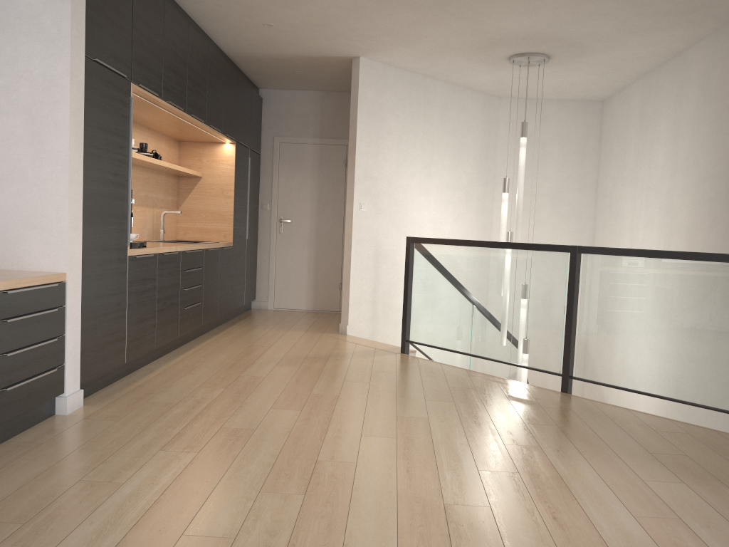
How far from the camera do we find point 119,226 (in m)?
3.89

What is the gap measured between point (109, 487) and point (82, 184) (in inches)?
66.8

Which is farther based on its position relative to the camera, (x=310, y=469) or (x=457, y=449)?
(x=457, y=449)

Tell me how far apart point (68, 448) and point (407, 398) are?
1.95m

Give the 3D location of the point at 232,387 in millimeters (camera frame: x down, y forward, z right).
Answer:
(727, 4044, -846)

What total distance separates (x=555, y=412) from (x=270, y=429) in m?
1.72

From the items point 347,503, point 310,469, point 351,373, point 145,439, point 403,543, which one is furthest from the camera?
point 351,373

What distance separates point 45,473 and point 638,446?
2786 mm

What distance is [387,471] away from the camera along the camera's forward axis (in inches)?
108

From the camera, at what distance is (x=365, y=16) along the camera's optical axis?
4.92 metres

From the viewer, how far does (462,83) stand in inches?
274

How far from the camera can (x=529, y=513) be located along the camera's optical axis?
2.39m

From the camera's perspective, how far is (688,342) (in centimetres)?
372

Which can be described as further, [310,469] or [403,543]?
[310,469]

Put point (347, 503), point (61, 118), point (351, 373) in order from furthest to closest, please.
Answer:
point (351, 373) > point (61, 118) > point (347, 503)

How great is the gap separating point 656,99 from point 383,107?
8.51ft

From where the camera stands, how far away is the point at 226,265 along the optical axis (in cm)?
643

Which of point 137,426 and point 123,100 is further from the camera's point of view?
point 123,100

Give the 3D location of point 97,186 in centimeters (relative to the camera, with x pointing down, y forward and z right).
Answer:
(-49, 357, -151)

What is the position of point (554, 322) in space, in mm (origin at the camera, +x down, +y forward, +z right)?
(337, 4369, 1313)

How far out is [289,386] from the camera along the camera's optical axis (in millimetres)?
4129

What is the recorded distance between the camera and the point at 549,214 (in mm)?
7645

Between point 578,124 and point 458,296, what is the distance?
371 centimetres
